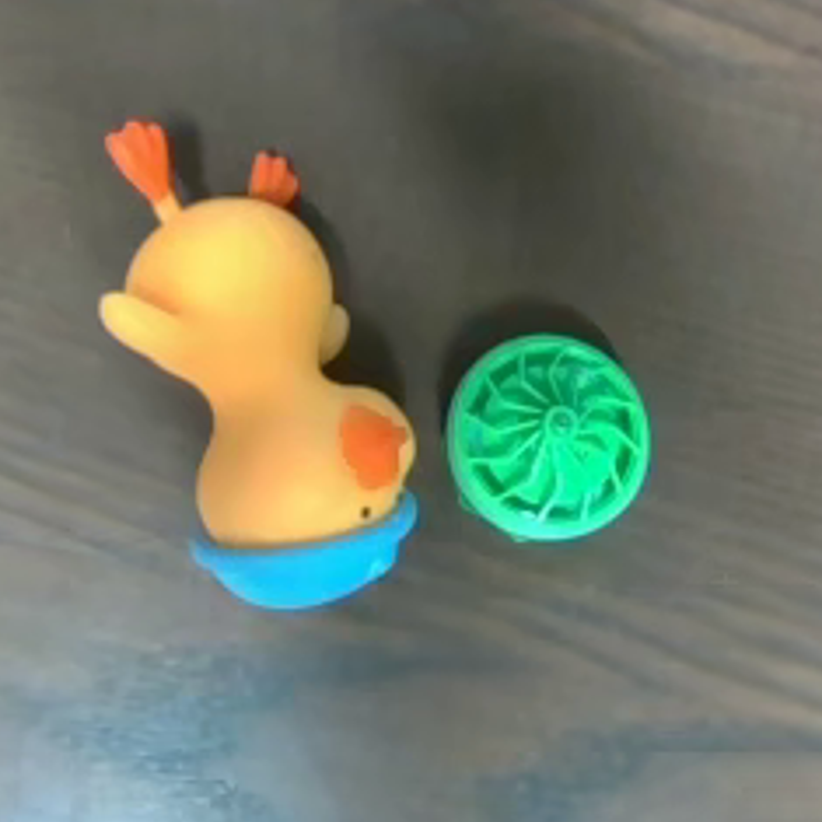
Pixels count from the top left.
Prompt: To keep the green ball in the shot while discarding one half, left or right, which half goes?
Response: left

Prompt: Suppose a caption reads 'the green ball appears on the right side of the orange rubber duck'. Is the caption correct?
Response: yes

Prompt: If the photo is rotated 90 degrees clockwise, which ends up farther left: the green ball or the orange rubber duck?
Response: the green ball

